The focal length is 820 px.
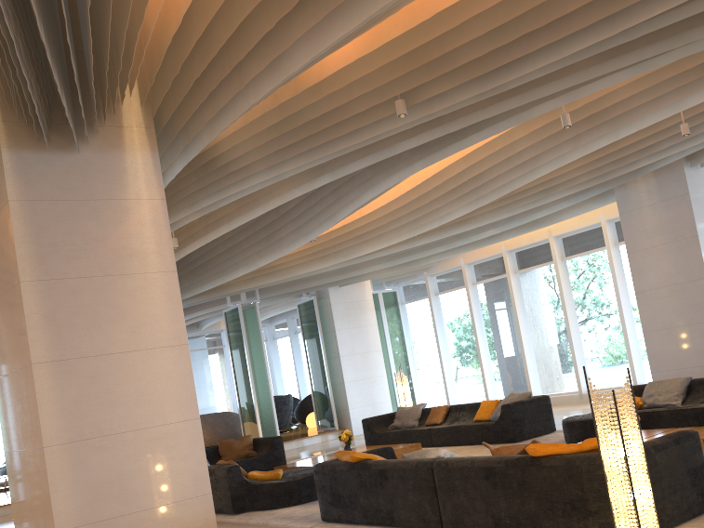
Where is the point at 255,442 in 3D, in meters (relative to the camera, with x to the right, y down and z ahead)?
(-1.70, 3.13, 14.48)

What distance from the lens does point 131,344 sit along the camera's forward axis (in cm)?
669

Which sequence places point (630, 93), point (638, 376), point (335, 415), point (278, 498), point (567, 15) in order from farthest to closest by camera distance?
point (335, 415) > point (638, 376) > point (278, 498) > point (630, 93) > point (567, 15)

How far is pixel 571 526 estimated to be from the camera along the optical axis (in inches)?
213

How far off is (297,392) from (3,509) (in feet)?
39.5

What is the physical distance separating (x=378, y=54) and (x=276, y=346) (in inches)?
816

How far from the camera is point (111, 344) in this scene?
260 inches

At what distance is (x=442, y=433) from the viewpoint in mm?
12926

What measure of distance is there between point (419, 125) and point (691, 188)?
566 cm

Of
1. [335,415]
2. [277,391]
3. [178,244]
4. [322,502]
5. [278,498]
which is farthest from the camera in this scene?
[277,391]

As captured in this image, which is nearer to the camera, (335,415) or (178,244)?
(178,244)

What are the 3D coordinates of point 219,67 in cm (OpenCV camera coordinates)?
(-97, -144, 617)

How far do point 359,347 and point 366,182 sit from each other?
9961mm

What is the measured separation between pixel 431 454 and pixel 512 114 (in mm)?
3370

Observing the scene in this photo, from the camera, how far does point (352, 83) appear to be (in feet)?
23.9

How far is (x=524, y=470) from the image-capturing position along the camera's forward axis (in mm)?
5733

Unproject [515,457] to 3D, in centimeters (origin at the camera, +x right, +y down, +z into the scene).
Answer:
(118, 140, 586)

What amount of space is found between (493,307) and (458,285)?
126cm

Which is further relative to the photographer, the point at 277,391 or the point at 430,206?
the point at 277,391

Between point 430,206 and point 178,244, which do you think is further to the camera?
point 430,206

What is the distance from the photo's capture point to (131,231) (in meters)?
6.90

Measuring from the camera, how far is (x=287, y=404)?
72.6 ft

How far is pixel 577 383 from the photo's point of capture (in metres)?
16.7
